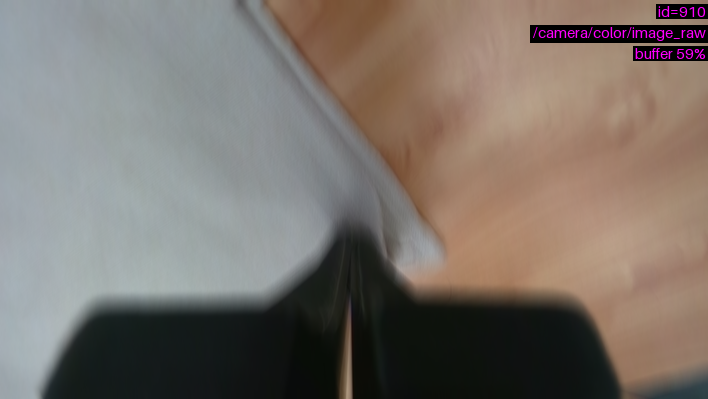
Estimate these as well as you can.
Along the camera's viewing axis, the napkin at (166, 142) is 14.1cm out.
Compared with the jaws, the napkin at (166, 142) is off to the left.
